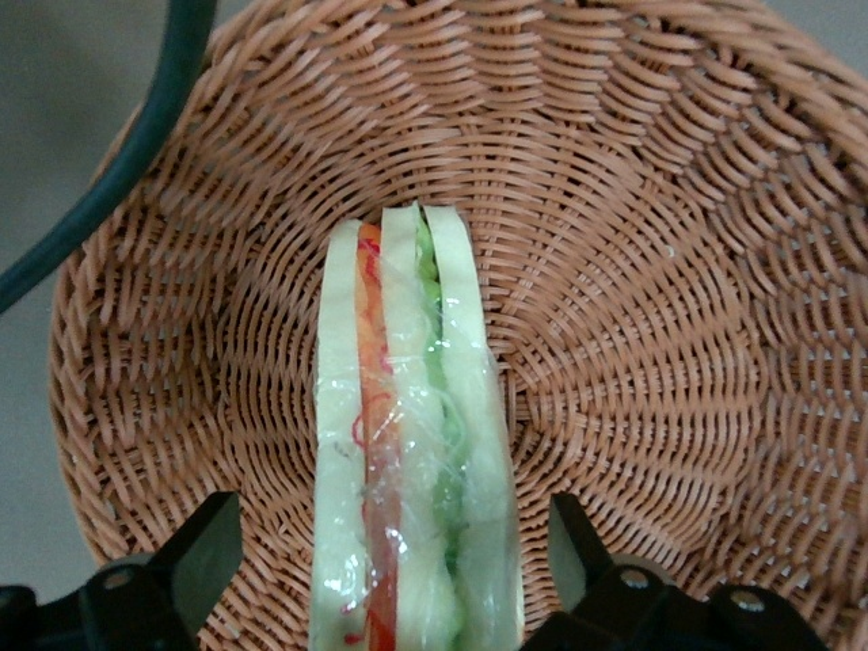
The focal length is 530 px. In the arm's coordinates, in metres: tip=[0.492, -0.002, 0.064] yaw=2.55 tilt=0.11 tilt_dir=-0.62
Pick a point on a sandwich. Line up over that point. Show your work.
Sandwich: pixel (414, 461)
Going straight down, the gripper lands at: (398, 501)
Gap right in the image: about 0.010 m
Gap up in the image: about 0.026 m
Image right, in the arm's axes = (cos(yaw), sin(yaw)) = (cos(2.55), sin(2.55)) = (-0.830, 0.558)
Image up, in the arm's axes = (-sin(yaw), cos(yaw)) = (-0.558, -0.830)
Move = gap right * image right + gap up * image up = 0.010 * (-0.830, 0.558) + 0.026 * (-0.558, -0.830) = (-0.023, -0.016) m
Goal = tip + move = (0.492, -0.002) + (-0.023, -0.016) = (0.469, -0.018) m
Length of the move = sqrt((-0.023)^2 + (-0.016)^2) = 0.028 m
Lined up already (within 0.02 m)? 0.028 >= 0.02, so no
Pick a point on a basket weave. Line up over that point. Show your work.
Basket weave: pixel (651, 312)
Going straight down, the gripper lands at: (398, 501)
Gap right in the image: about 0.087 m
Gap up in the image: about 0.054 m
Image right, in the arm's axes = (cos(yaw), sin(yaw)) = (cos(2.55), sin(2.55)) = (-0.830, 0.558)
Image up, in the arm's axes = (-sin(yaw), cos(yaw)) = (-0.558, -0.830)
Move = gap right * image right + gap up * image up = 0.087 * (-0.830, 0.558) + 0.054 * (-0.558, -0.830) = (-0.102, 0.004) m
Goal = tip + move = (0.492, -0.002) + (-0.102, 0.004) = (0.390, 0.002) m
Length of the move = sqrt((-0.102)^2 + 0.004^2) = 0.102 m
Lined up already (within 0.02 m)? 0.102 >= 0.02, so no
